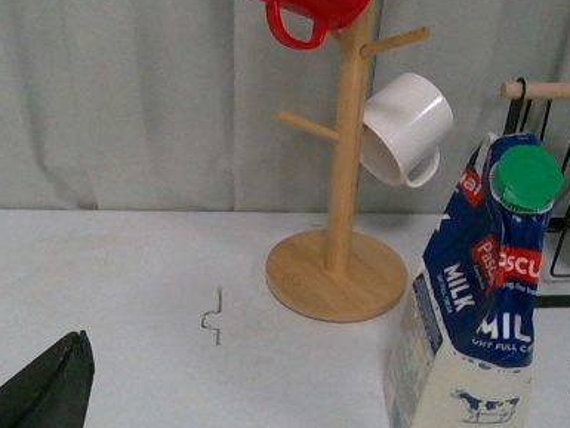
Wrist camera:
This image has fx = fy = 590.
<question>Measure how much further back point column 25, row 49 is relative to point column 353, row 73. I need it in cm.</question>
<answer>Approximately 7.7 centimeters.</answer>
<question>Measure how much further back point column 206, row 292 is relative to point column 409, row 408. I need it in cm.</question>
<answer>Approximately 15.4 centimeters.</answer>
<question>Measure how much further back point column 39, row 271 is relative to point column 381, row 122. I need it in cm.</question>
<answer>Approximately 7.2 centimeters.</answer>
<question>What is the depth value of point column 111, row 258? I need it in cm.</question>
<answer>Approximately 55.4 centimeters.</answer>
